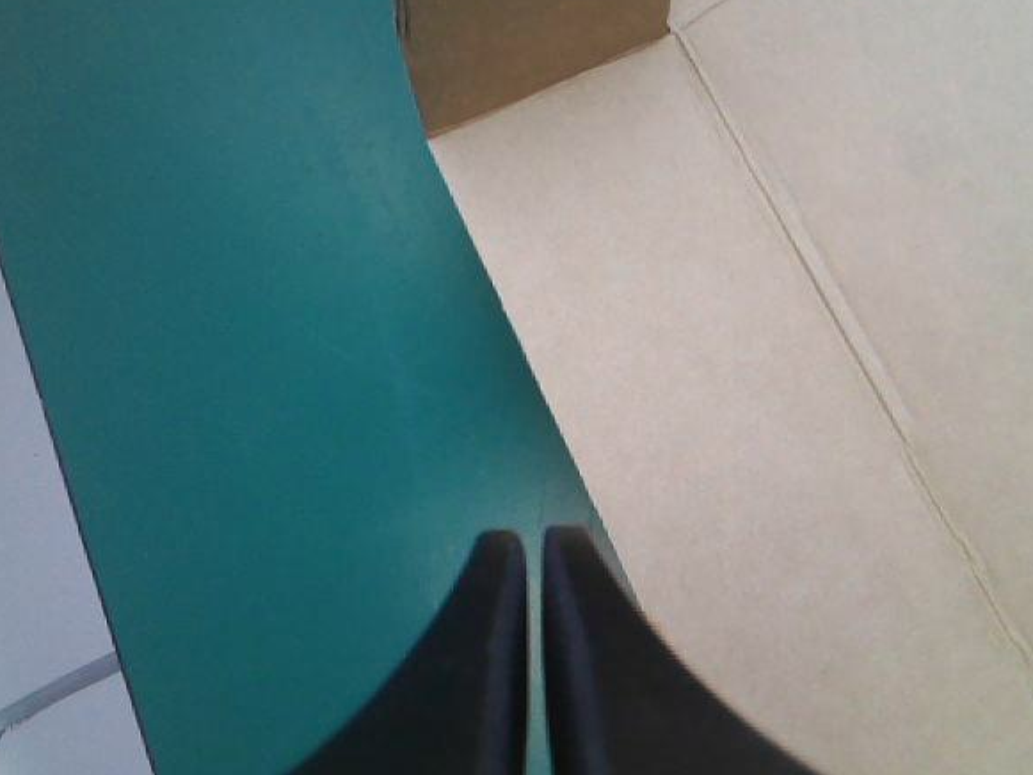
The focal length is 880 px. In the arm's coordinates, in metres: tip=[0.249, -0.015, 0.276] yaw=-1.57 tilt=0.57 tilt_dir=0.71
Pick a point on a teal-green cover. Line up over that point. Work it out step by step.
Teal-green cover: at (296, 411)
Going straight down, the gripper lands at: (755, 482)
Gap right in the image ≈ -0.198 m
Gap up in the image ≈ 0.030 m
Image right, in the arm's axes = (cos(yaw), sin(yaw)) = (cos(-1.57), sin(-1.57)) = (0.001, -1.000)
Image up, in the arm's axes = (-sin(yaw), cos(yaw)) = (1.000, 0.001)
Move = gap right · image right + gap up · image up = -0.198 · (0.001, -1.000) + 0.030 · (1.000, 0.001) = (0.030, 0.198) m
New position = tip + move = (0.249, -0.015) + (0.030, 0.198) = (0.279, 0.183) m
Distance to move = √(0.030² + 0.198²) = 0.200 m
Lined up before moving (within 0.02 m)? 0.200 ≥ 0.02, so no
